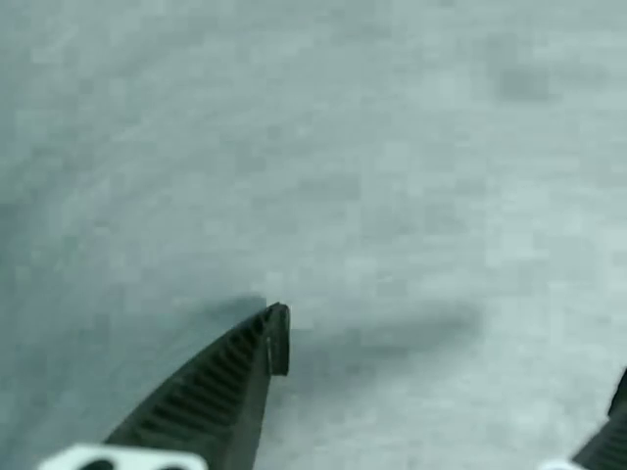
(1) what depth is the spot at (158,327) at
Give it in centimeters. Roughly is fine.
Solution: 12 cm
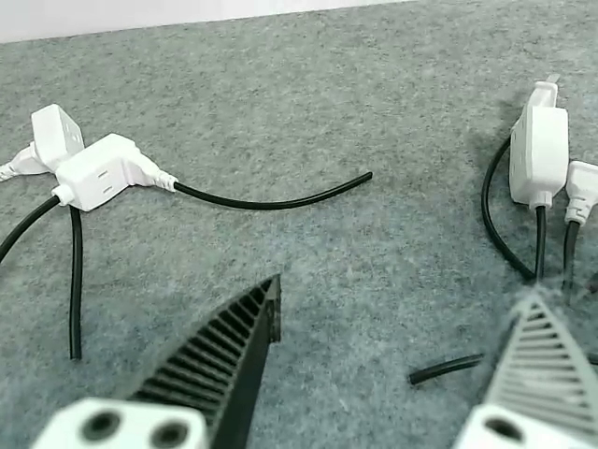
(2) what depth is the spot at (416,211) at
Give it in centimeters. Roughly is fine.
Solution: 23 cm
